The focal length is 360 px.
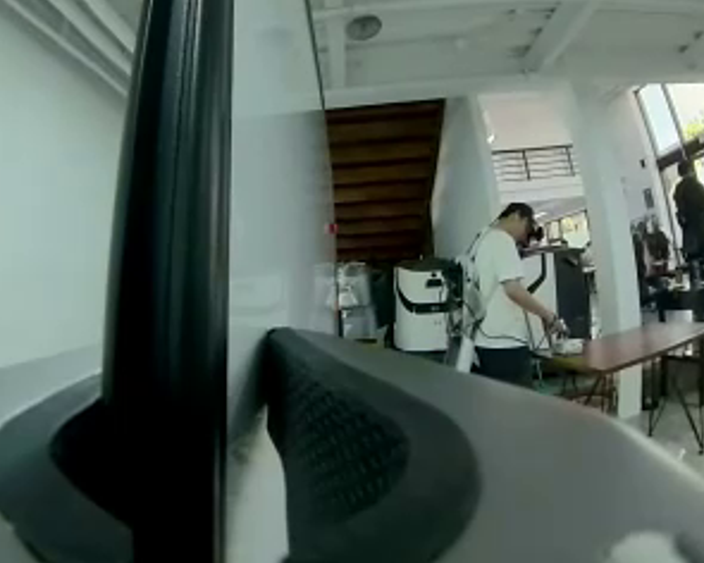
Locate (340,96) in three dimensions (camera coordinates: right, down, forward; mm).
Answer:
(-36, -1329, 2422)

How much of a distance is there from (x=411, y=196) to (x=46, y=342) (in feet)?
10.811

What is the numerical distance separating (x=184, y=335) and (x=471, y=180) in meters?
2.999

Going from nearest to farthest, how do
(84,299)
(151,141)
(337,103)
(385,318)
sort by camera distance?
(151,141)
(84,299)
(337,103)
(385,318)

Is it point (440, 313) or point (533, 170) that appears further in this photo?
point (533, 170)

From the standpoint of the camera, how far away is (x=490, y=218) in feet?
8.563

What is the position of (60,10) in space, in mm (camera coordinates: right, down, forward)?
(-1260, -1143, 928)

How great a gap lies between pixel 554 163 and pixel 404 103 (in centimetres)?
192.1

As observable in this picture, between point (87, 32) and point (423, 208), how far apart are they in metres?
3.415

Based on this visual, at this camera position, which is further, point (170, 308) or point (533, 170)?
point (533, 170)

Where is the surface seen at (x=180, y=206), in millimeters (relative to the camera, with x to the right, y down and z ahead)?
(-34, -14, 65)

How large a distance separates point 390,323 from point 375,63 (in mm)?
2318

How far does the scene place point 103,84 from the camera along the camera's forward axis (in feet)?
5.421

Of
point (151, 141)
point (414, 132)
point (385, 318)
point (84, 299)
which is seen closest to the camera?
point (151, 141)

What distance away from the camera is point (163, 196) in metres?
0.063

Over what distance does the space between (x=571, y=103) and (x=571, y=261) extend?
115.7 cm

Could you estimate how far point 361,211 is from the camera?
3768 mm

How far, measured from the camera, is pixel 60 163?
1.388 m

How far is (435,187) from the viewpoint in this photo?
3558mm

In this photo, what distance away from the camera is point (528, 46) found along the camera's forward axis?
7.631 feet

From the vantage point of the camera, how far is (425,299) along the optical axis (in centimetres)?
328.5

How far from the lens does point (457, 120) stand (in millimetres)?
2829

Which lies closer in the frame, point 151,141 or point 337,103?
point 151,141
